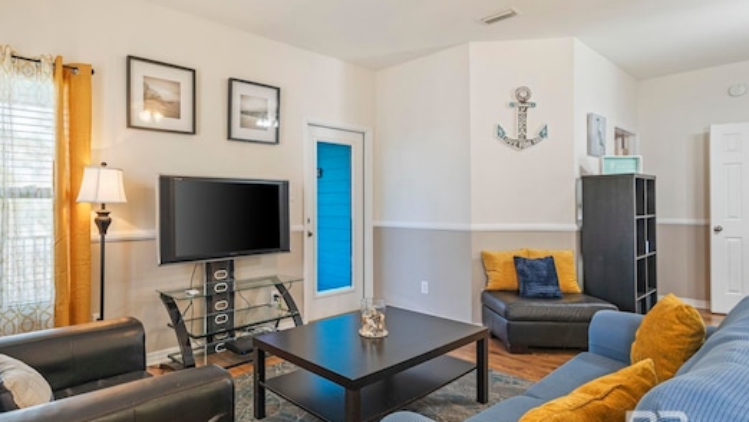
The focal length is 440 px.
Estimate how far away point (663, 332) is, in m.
1.524
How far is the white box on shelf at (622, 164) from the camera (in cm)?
386.3
